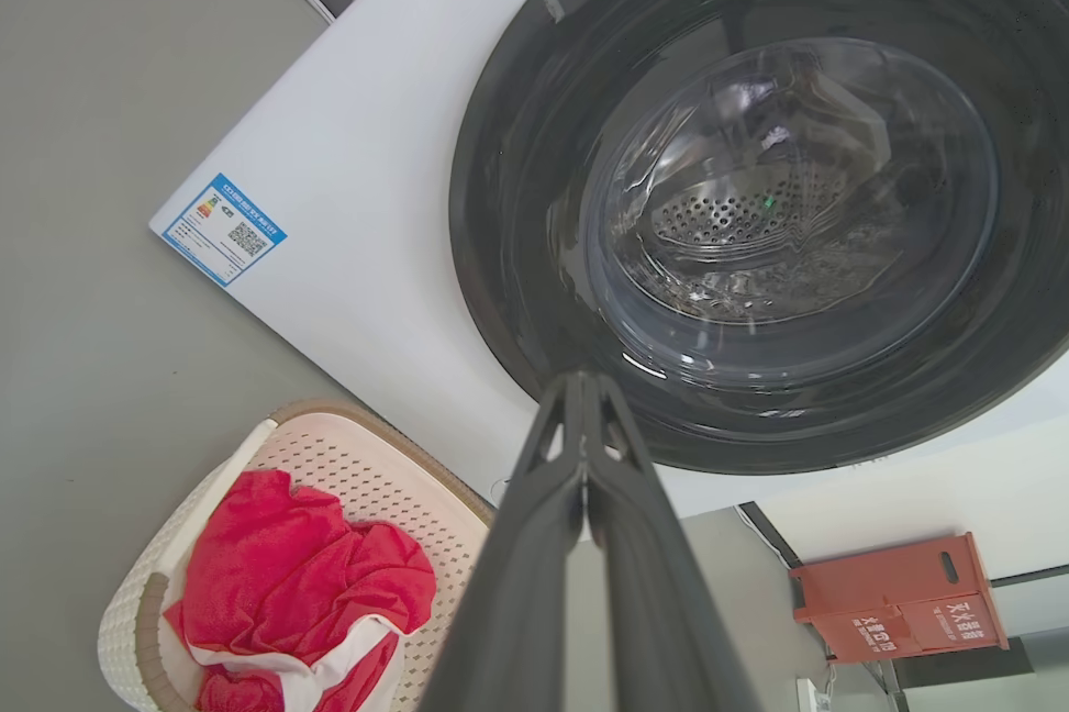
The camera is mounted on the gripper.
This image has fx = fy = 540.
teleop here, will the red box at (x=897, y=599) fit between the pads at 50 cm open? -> yep
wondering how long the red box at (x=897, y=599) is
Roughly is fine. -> 44 cm
